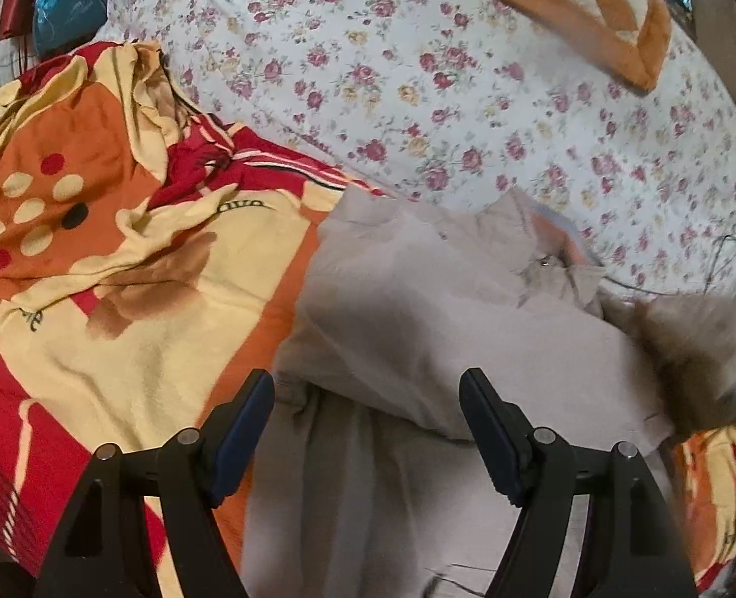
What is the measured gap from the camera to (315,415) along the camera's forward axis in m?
0.152

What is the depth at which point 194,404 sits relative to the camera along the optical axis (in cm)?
14.5

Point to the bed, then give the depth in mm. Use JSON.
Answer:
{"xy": [484, 111], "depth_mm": 295}

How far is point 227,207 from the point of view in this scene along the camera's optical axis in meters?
0.249

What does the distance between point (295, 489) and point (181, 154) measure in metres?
0.338

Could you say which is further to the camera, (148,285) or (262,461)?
(148,285)

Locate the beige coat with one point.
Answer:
(408, 324)

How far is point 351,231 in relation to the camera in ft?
0.759

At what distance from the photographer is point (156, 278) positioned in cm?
17.7

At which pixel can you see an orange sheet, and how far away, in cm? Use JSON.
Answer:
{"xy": [143, 314], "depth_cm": 16.0}

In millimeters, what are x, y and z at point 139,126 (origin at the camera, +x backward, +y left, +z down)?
(-242, 259, -193)

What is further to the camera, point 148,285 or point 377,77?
point 377,77

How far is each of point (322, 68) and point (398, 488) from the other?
39.9cm

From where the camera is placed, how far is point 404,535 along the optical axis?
0.124 meters

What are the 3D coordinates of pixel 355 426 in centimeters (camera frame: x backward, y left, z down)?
(-15.1, 0.6, 6.5)

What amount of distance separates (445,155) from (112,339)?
1.152 ft

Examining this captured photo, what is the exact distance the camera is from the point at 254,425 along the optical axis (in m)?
0.087

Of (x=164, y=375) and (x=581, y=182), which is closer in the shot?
(x=164, y=375)

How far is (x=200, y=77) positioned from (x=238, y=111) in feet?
0.285

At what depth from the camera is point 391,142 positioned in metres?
0.315
